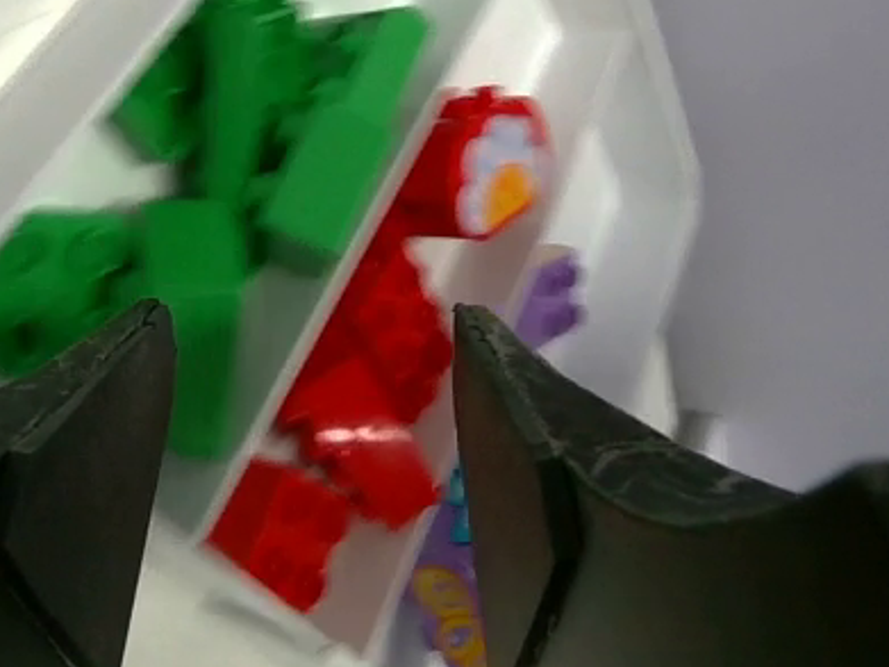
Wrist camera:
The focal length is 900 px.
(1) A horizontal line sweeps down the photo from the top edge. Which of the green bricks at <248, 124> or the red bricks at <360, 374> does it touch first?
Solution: the green bricks
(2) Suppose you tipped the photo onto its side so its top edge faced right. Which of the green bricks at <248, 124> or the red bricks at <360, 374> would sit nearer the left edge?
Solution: the red bricks
